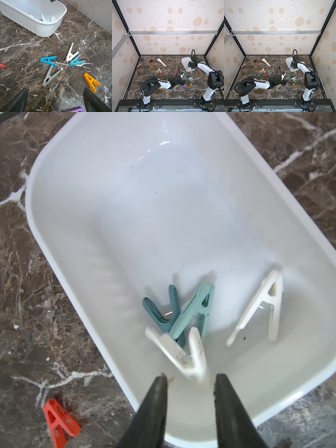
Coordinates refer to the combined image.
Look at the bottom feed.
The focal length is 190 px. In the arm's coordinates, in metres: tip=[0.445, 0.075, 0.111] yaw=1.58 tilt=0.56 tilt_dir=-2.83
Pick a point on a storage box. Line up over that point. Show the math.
Storage box: at (43, 235)
Going straight down, the gripper lands at: (208, 340)
Error right in the picture ≈ -0.126 m
Error up in the picture ≈ 0.086 m
Picture right, in the arm's axes = (cos(yaw), sin(yaw)) = (cos(1.58), sin(1.58)) = (-0.009, 1.000)
Picture up, in the arm's axes = (-sin(yaw), cos(yaw)) = (-1.000, -0.009)
Move = error right * picture right + error up * picture up = -0.126 * (-0.009, 1.000) + 0.086 * (-1.000, -0.009) = (-0.085, -0.127) m
New position = tip + move = (0.445, 0.075) + (-0.085, -0.127) = (0.360, -0.052) m
Length of the move = sqrt((-0.085)^2 + (-0.127)^2) = 0.153 m
Already lined up (within 0.02 m)? 0.153 >= 0.02, so no
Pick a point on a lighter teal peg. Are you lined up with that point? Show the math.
Lighter teal peg: at (194, 312)
Going straight down, the gripper lands at: (208, 340)
Error right in the picture ≈ -0.013 m
Error up in the picture ≈ 0.026 m
Picture right, in the arm's axes = (cos(yaw), sin(yaw)) = (cos(1.58), sin(1.58)) = (-0.009, 1.000)
Picture up, in the arm's axes = (-sin(yaw), cos(yaw)) = (-1.000, -0.009)
Move = error right * picture right + error up * picture up = -0.013 * (-0.009, 1.000) + 0.026 * (-1.000, -0.009) = (-0.026, -0.013) m
New position = tip + move = (0.445, 0.075) + (-0.026, -0.013) = (0.419, 0.062) m
Length of the move = sqrt((-0.026)^2 + (-0.013)^2) = 0.029 m
Lined up (within 0.02 m)? 0.029 >= 0.02, so no
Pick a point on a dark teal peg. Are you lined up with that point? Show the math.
Dark teal peg: at (157, 312)
Going straight down, the gripper lands at: (208, 340)
Error right in the picture ≈ -0.050 m
Error up in the picture ≈ 0.025 m
Picture right, in the arm's axes = (cos(yaw), sin(yaw)) = (cos(1.58), sin(1.58)) = (-0.009, 1.000)
Picture up, in the arm's axes = (-sin(yaw), cos(yaw)) = (-1.000, -0.009)
Move = error right * picture right + error up * picture up = -0.050 * (-0.009, 1.000) + 0.025 * (-1.000, -0.009) = (-0.025, -0.050) m
New position = tip + move = (0.445, 0.075) + (-0.025, -0.050) = (0.420, 0.025) m
Length of the move = sqrt((-0.025)^2 + (-0.050)^2) = 0.056 m
Lined up (within 0.02 m)? 0.056 >= 0.02, so no
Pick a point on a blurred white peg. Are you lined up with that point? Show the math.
Blurred white peg: at (182, 355)
Going straight down, the gripper lands at: (208, 340)
Error right in the picture ≈ -0.022 m
Error up in the picture ≈ -0.010 m
Picture right, in the arm's axes = (cos(yaw), sin(yaw)) = (cos(1.58), sin(1.58)) = (-0.009, 1.000)
Picture up, in the arm's axes = (-sin(yaw), cos(yaw)) = (-1.000, -0.009)
Move = error right * picture right + error up * picture up = -0.022 * (-0.009, 1.000) + (-0.010) * (-1.000, -0.009) = (0.010, -0.022) m
New position = tip + move = (0.445, 0.075) + (0.010, -0.022) = (0.455, 0.053) m
Length of the move = sqrt(0.010^2 + (-0.022)^2) = 0.024 m
Lined up (within 0.02 m)? 0.024 >= 0.02, so no
